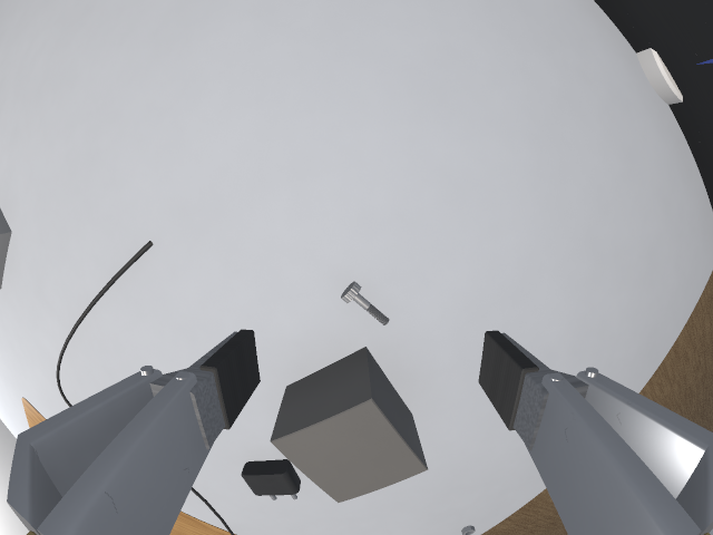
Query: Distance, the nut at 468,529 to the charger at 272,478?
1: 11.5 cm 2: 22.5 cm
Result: 2
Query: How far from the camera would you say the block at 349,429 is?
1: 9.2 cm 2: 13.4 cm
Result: 2
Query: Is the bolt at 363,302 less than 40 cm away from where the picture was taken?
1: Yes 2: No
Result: 1
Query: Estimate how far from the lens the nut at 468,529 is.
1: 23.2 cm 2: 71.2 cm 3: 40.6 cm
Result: 1
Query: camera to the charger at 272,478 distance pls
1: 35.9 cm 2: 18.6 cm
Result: 2
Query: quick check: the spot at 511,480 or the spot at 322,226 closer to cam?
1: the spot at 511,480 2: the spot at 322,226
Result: 2
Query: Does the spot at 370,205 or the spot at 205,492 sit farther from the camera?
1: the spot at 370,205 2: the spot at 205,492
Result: 2
